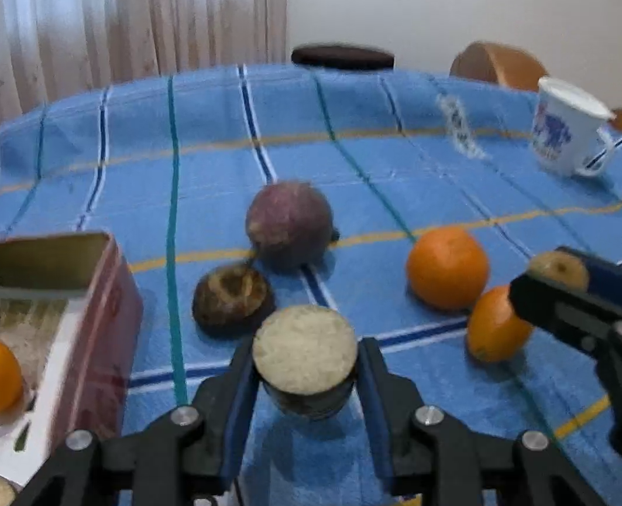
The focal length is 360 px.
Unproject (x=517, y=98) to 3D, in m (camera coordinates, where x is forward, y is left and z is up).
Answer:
(0.402, -0.286, 0.214)

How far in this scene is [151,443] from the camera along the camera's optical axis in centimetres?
6.5

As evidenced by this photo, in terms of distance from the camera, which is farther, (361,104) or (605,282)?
(361,104)

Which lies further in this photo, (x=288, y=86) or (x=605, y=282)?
(x=288, y=86)

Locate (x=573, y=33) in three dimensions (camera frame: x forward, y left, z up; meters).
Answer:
(1.650, -1.853, 1.553)

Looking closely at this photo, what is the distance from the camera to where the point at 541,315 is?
10.6 centimetres

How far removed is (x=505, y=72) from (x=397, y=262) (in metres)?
1.305

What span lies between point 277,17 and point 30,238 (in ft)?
7.844

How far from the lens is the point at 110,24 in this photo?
93.0 cm

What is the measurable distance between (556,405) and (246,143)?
1.066ft

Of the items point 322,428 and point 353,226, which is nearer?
point 322,428

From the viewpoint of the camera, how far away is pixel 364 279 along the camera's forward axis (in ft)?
0.667

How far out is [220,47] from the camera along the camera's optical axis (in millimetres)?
1600

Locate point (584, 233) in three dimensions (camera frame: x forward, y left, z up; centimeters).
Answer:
(24.9, -24.3, 1.8)

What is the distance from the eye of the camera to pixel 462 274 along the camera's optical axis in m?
0.172

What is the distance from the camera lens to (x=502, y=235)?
240mm

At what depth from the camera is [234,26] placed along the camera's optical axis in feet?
5.431

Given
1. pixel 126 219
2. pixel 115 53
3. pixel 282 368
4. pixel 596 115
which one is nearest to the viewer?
pixel 282 368

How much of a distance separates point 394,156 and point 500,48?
1360 mm

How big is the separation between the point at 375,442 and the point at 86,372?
10.5cm

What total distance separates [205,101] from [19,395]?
0.309 meters

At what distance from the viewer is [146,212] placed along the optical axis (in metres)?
0.248

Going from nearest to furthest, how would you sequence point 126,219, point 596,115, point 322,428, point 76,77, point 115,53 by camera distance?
1. point 322,428
2. point 126,219
3. point 596,115
4. point 76,77
5. point 115,53
